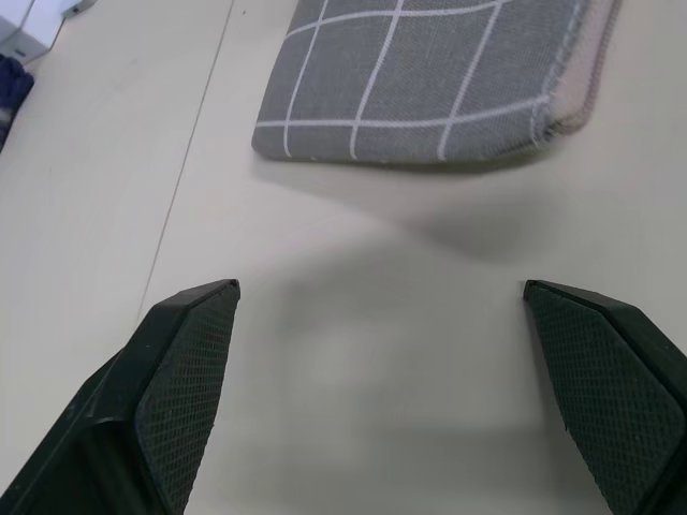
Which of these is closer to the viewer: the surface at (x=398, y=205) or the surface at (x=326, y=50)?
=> The surface at (x=398, y=205), it seems.
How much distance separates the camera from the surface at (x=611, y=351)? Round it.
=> Maybe 3 inches.
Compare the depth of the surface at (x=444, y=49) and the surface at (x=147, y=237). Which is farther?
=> The surface at (x=147, y=237) is further.
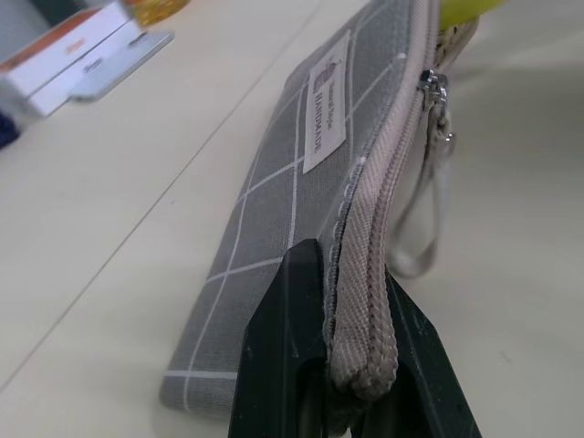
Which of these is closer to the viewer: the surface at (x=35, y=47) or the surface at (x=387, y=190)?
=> The surface at (x=387, y=190), it seems.
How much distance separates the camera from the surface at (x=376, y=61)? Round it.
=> Maybe 5 inches.
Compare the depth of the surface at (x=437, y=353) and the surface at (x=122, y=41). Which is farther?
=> The surface at (x=122, y=41) is further.
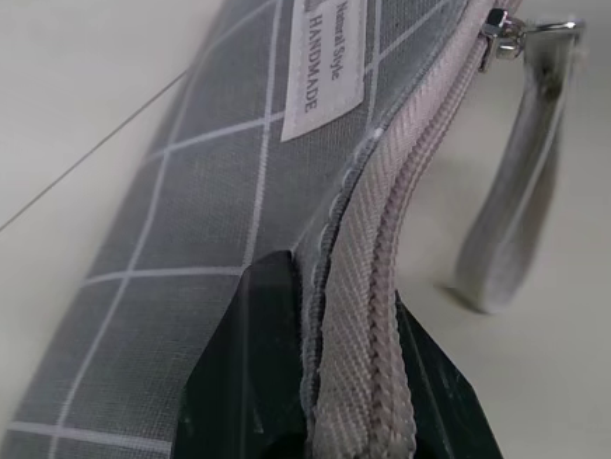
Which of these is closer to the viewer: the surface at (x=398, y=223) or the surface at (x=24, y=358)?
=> The surface at (x=398, y=223), it seems.
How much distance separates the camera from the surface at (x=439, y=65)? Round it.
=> Maybe 4 inches.
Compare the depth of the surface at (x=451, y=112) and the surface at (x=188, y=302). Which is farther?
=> The surface at (x=188, y=302) is further.
